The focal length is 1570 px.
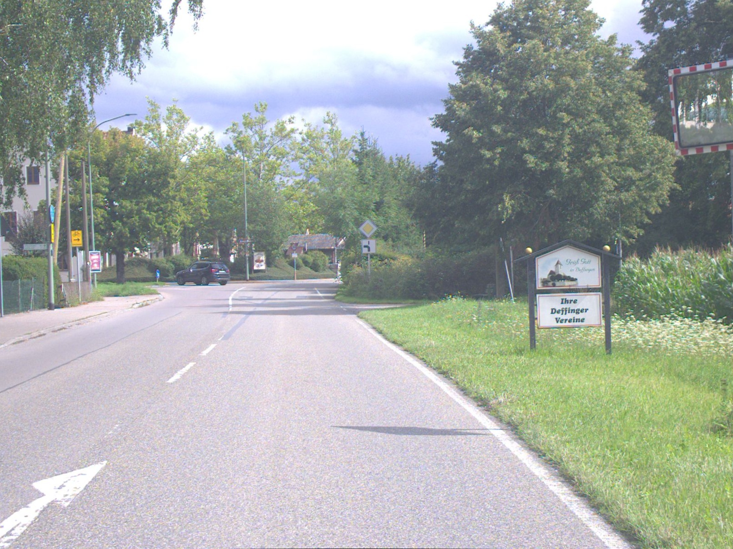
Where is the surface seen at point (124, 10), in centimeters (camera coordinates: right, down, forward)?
(-460, -499, 2979)

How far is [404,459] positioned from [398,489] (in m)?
1.37

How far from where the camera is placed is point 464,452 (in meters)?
12.1

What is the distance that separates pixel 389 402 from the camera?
15.8 metres

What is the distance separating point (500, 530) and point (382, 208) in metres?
64.6

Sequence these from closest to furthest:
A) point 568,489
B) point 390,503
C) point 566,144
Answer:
point 390,503 → point 568,489 → point 566,144

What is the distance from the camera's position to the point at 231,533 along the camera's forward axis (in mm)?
8419

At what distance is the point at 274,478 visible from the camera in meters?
10.5

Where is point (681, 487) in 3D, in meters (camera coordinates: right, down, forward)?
(1.91, 1.28, 9.52)

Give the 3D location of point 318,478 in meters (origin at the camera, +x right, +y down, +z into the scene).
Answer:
(-0.32, 1.35, 10.39)

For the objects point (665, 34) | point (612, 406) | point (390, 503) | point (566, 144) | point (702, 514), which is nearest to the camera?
point (702, 514)

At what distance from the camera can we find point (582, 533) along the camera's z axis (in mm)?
8528

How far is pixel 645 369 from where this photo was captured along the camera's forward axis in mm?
20660

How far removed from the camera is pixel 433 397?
16481mm

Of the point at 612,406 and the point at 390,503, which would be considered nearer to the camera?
the point at 390,503

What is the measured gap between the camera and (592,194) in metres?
48.0

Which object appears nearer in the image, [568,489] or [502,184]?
[568,489]

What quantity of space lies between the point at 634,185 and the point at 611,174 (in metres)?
4.22

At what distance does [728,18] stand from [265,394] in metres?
46.9

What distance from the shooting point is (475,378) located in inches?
714

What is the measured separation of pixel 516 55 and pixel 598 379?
31.7 metres

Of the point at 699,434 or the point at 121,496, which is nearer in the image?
the point at 121,496

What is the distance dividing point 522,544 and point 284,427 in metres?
5.46
